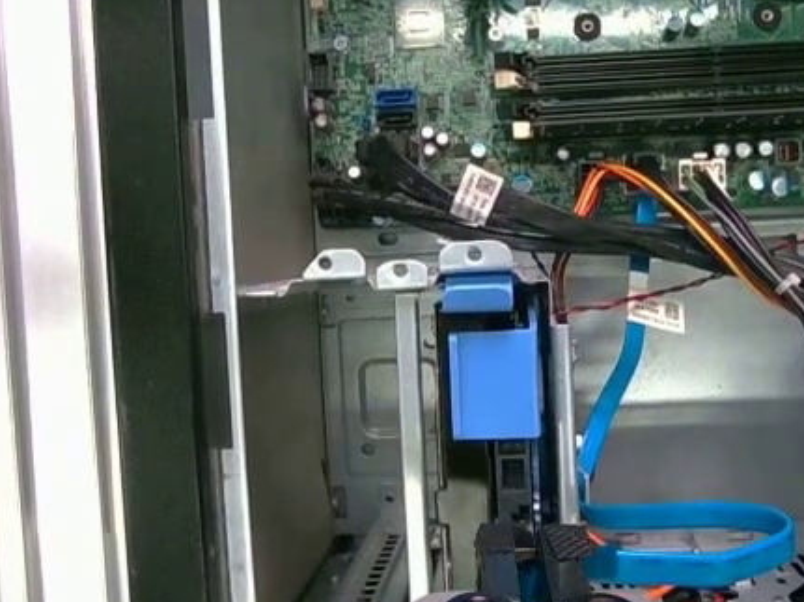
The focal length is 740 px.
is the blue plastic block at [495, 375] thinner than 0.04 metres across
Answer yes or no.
Yes
